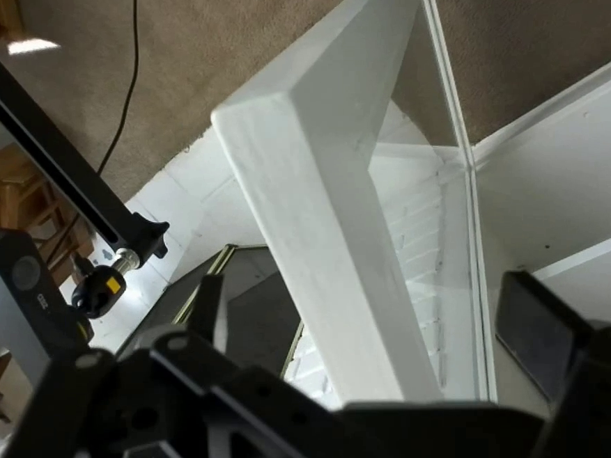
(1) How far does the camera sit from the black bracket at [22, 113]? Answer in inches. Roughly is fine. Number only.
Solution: 14
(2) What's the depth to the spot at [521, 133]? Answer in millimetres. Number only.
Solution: 1202
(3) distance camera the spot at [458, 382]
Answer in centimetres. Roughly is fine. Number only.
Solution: 71
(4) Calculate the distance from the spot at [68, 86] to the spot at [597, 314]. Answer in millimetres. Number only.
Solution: 1455
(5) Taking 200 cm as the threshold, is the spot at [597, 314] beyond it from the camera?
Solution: nope
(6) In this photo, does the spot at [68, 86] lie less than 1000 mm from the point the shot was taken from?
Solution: nope
